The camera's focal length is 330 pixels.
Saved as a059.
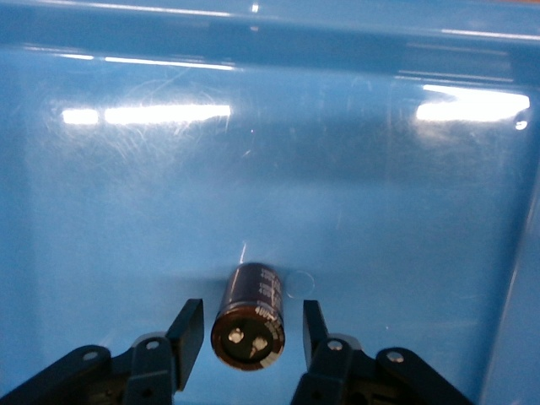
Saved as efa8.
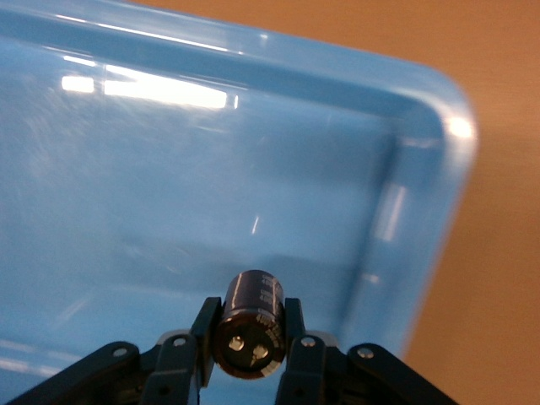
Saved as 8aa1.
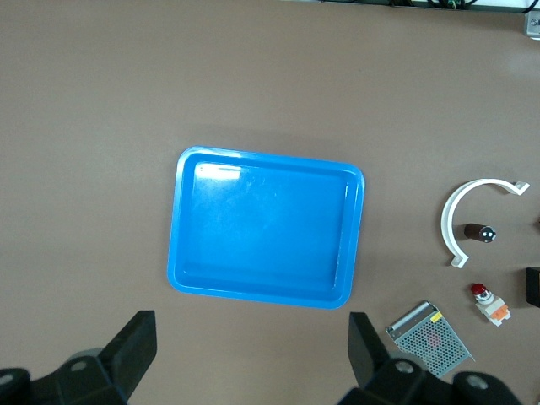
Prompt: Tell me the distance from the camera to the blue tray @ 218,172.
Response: 60.2cm

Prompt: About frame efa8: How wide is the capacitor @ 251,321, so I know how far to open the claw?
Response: 2.6cm

